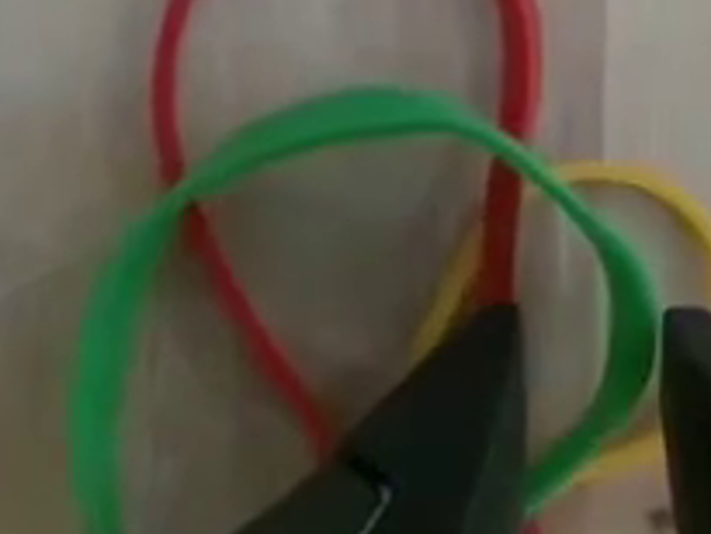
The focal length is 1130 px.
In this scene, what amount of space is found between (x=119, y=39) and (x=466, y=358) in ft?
0.14

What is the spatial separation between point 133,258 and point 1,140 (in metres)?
0.01

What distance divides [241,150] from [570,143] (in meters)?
0.03

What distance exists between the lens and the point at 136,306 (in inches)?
4.21

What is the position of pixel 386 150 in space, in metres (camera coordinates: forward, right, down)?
(0.110, 0.003, -0.011)

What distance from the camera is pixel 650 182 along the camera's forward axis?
115 millimetres

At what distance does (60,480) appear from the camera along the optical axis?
10.6cm

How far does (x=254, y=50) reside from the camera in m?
0.11

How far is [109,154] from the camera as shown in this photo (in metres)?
0.10

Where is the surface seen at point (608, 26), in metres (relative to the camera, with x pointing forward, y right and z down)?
(0.114, 0.026, -0.025)

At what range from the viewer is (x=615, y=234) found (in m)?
0.11

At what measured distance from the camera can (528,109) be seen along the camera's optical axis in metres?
0.11

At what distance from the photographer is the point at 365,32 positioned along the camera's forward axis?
10.9cm

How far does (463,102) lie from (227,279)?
0.03 meters

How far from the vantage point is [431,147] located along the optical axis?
111 mm

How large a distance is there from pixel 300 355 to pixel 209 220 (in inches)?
0.60

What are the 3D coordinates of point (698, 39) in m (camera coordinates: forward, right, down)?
(0.116, 0.037, -0.024)
